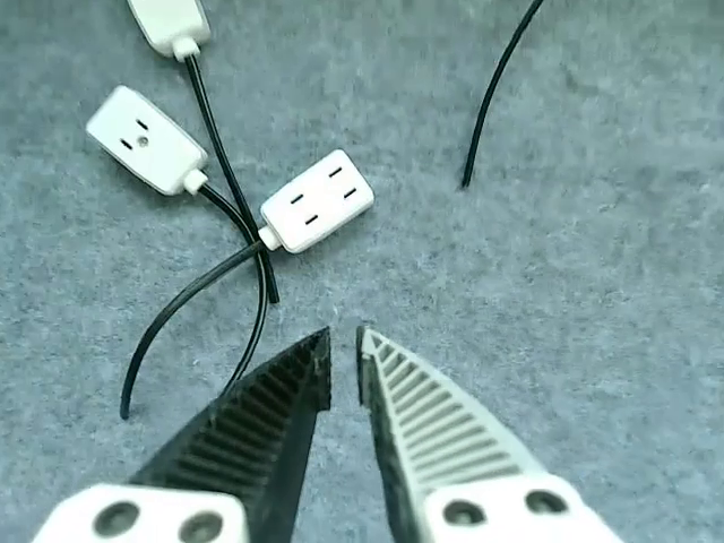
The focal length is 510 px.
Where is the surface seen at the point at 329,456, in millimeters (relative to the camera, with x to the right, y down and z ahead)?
(-16, 96, 266)

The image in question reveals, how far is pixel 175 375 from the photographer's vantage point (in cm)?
26.9

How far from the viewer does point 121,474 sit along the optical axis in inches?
10.72

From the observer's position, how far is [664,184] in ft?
0.827

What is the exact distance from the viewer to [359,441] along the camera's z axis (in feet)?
0.870

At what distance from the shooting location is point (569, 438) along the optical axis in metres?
0.259

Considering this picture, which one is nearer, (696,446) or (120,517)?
(120,517)

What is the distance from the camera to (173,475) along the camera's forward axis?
81 mm

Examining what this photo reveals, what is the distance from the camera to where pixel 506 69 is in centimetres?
25.5

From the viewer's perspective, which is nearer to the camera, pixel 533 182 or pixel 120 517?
pixel 120 517

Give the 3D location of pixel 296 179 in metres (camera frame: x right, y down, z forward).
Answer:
(-0.031, -0.044, 0.244)

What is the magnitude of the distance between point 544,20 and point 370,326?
17.5cm

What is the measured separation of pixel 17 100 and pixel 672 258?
34.8 cm

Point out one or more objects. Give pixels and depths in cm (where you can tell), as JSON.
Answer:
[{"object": "black cords", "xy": [235, 192]}, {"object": "single outlet block", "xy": [145, 138], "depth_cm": 24.4}, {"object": "double outlet block", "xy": [318, 200], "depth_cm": 24.2}, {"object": "grey table", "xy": [588, 294], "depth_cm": 25.6}]

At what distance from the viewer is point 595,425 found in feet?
0.847

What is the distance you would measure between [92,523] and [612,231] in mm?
251

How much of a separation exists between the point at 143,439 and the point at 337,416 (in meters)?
0.104
